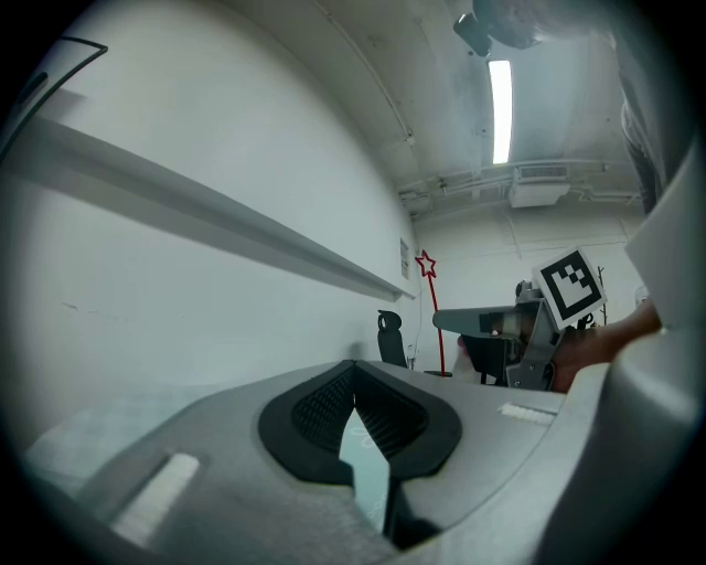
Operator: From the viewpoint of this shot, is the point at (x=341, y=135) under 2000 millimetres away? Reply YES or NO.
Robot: YES
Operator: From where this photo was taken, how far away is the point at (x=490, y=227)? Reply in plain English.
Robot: The camera is 2253 millimetres from the point at (x=490, y=227).
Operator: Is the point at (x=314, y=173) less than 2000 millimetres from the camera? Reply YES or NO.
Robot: YES
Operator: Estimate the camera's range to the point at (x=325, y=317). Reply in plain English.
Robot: 1122 millimetres, roughly.
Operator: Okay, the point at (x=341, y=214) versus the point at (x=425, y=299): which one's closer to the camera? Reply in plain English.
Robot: The point at (x=341, y=214), it seems.
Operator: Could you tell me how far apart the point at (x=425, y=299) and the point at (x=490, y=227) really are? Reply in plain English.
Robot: Roughly 1662 millimetres in a straight line.
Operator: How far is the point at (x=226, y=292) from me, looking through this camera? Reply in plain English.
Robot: The camera is 608 millimetres from the point at (x=226, y=292).
